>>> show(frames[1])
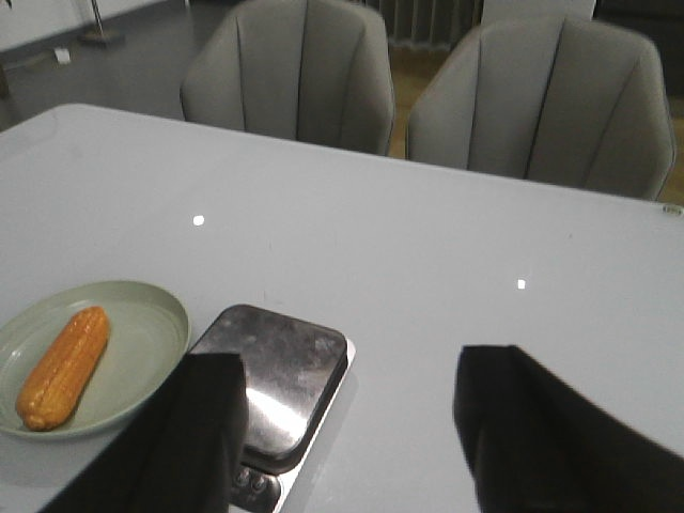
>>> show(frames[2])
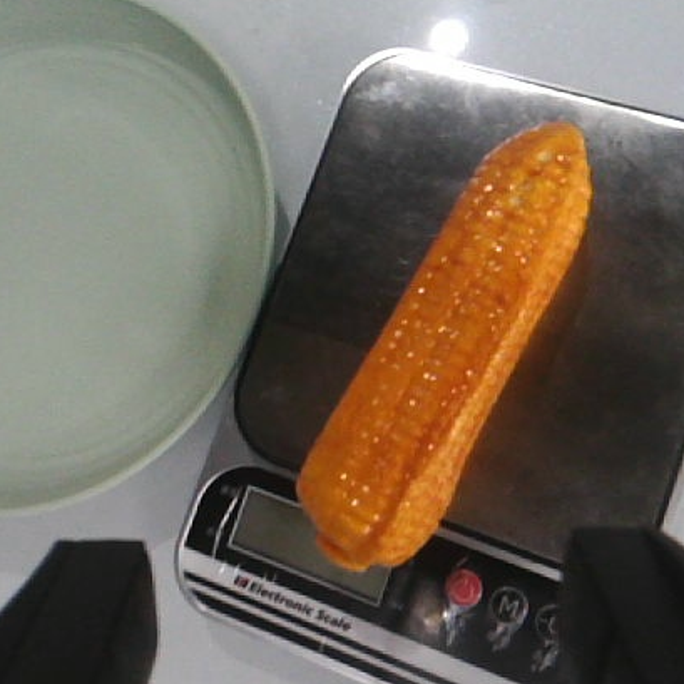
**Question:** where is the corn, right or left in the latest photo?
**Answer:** right

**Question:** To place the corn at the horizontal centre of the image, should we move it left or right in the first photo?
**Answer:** right

